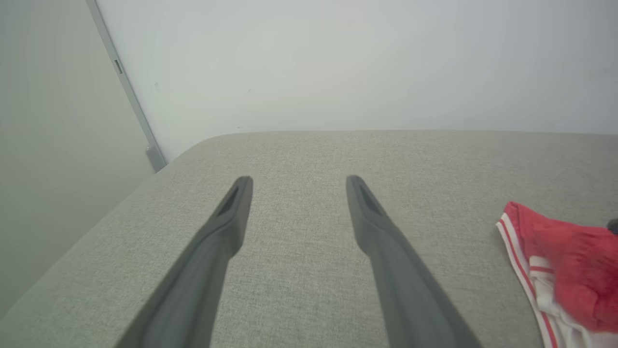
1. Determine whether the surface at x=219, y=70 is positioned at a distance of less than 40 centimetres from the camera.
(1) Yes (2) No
2
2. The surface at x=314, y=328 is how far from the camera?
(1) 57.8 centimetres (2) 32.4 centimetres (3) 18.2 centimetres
3
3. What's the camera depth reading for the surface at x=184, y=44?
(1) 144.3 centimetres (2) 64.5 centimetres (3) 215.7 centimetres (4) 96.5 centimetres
2
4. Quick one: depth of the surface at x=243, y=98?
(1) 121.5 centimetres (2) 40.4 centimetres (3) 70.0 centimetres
3
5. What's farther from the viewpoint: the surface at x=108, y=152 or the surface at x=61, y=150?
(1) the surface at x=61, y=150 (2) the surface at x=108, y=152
2
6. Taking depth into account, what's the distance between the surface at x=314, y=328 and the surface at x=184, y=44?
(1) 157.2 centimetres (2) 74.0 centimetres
2
